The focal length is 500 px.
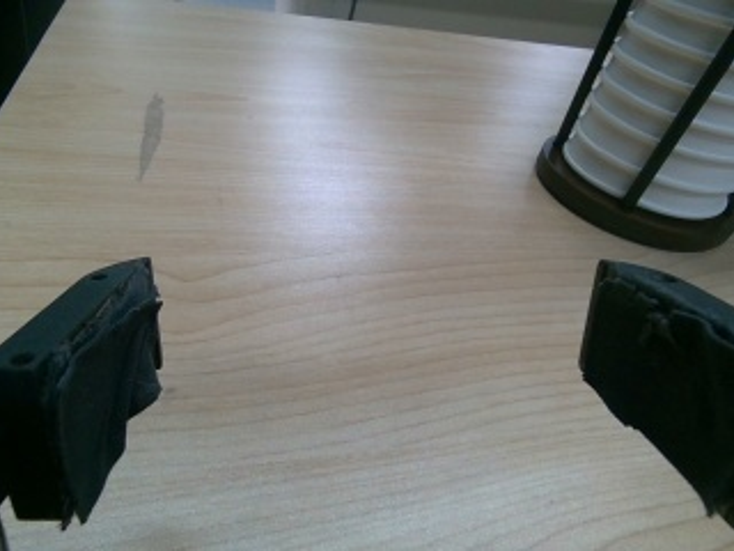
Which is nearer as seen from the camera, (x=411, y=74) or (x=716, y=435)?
(x=716, y=435)

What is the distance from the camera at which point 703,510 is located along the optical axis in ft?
0.50

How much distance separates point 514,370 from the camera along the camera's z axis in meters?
0.18

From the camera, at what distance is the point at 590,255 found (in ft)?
0.81

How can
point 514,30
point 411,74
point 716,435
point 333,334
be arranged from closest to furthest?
point 716,435, point 333,334, point 411,74, point 514,30

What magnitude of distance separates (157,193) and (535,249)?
0.17 m

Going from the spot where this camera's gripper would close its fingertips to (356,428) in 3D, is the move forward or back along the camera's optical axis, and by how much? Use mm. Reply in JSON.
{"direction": "forward", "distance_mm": 33}

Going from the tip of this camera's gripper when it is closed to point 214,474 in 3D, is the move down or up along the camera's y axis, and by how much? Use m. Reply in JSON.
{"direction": "down", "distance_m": 0.045}

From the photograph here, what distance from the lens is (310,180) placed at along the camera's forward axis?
9.65 inches

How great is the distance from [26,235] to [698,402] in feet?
0.67

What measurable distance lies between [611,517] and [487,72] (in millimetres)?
379

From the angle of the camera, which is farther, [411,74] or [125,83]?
[411,74]

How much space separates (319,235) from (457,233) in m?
0.07

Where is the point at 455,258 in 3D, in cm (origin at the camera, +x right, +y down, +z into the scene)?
(3.8, -0.8, 22.2)

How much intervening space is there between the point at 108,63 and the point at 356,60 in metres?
0.18

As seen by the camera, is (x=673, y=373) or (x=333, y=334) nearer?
(x=673, y=373)

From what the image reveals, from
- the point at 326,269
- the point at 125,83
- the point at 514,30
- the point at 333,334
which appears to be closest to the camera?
the point at 333,334

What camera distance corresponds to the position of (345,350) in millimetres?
168

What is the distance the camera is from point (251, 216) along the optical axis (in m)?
0.21

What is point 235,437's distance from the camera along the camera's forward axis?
0.14 m

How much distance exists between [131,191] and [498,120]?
25.3 cm

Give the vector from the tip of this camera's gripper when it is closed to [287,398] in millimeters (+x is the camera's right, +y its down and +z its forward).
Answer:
(-23, 30, 35)

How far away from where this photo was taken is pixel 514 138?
1.100 feet

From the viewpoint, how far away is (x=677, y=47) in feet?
0.74

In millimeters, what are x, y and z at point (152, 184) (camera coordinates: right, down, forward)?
(-96, -41, 215)

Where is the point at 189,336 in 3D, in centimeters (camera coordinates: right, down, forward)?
(-5.8, 2.0, 15.8)

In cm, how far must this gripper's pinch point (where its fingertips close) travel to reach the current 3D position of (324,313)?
6.7
